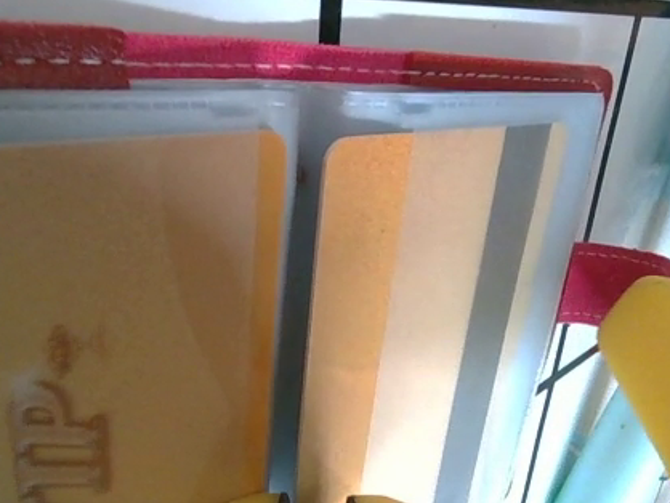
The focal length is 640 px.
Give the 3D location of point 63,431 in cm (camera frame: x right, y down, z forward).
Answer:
(-2.7, 1.8, 6.0)

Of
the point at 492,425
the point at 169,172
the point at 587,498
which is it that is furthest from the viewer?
the point at 587,498

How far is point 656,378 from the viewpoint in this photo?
0.364 ft

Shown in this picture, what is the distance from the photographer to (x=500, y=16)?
11.2 centimetres

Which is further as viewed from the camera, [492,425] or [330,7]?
[492,425]

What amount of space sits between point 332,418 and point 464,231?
0.035 meters

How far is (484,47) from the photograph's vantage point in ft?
0.365

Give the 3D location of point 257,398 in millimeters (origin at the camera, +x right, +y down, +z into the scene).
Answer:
(-10, 18, 77)

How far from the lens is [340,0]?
0.085 metres

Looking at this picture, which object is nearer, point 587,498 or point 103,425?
point 103,425

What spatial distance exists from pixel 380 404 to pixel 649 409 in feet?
0.164

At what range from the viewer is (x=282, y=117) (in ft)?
0.227

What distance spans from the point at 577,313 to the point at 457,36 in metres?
0.071

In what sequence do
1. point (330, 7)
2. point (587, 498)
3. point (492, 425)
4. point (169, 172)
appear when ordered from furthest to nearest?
point (587, 498) → point (492, 425) → point (330, 7) → point (169, 172)

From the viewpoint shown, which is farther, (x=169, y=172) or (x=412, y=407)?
(x=412, y=407)

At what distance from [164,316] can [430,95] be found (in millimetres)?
45

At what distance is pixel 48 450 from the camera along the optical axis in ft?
0.194

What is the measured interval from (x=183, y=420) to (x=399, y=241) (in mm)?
37

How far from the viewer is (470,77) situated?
0.103m

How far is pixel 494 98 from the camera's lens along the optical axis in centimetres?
9.4

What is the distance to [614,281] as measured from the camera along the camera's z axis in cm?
13.9

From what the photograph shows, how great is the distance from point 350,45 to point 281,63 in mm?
16

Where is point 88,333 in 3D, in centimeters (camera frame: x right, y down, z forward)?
(-2.3, 0.8, 5.9)
